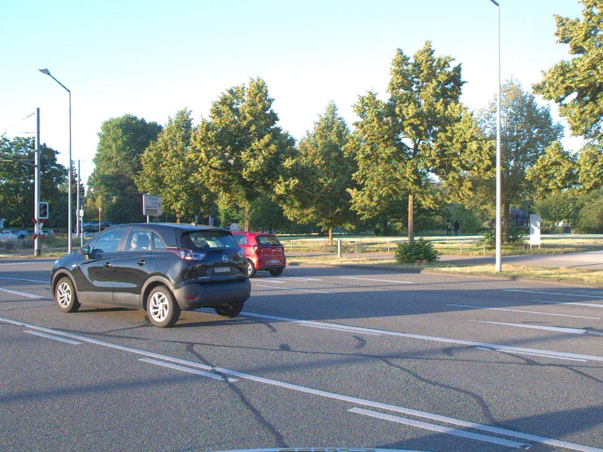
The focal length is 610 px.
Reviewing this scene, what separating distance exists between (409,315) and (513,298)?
446 cm

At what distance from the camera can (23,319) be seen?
10151 millimetres

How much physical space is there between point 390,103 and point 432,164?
3.11m

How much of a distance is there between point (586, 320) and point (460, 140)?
15.0m

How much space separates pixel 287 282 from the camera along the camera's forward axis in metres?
18.3

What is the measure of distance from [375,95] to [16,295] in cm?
1623

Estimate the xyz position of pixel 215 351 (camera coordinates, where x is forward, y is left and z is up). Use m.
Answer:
(7.75, 1.11, -1.52)

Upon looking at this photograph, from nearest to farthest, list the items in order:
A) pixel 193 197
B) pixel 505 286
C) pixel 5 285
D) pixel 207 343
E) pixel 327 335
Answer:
pixel 207 343
pixel 327 335
pixel 5 285
pixel 505 286
pixel 193 197

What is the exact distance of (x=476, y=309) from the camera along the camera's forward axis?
40.4 feet

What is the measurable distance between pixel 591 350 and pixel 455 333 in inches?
77.0

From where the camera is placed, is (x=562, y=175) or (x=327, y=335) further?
(x=562, y=175)

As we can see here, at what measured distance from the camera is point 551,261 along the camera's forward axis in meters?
26.6

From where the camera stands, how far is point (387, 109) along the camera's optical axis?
25.8m

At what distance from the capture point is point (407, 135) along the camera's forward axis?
25.2 meters

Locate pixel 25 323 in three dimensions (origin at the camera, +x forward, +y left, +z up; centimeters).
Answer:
(973, 443, -149)

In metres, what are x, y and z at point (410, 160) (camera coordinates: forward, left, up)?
(25.68, -4.59, 2.63)

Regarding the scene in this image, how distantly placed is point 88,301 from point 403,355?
19.2 ft

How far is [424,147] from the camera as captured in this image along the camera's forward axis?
83.6ft

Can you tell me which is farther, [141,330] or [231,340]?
[141,330]

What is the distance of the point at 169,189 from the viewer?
4356 centimetres

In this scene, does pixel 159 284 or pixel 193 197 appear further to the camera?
pixel 193 197

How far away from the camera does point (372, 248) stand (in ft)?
129

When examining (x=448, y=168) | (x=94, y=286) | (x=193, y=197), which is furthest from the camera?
(x=193, y=197)
